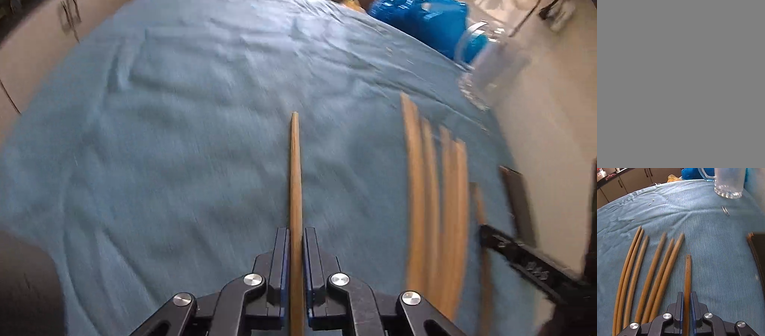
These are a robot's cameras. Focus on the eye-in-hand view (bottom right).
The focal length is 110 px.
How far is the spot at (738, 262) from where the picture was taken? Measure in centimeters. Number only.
13.5

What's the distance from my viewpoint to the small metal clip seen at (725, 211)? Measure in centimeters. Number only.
19.6

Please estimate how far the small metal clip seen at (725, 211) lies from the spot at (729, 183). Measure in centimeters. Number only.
9.2

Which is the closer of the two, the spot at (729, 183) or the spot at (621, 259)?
spot at (621, 259)

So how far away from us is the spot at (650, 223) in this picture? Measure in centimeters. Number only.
20.5

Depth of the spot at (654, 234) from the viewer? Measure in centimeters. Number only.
18.5

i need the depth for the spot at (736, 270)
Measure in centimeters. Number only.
13.0

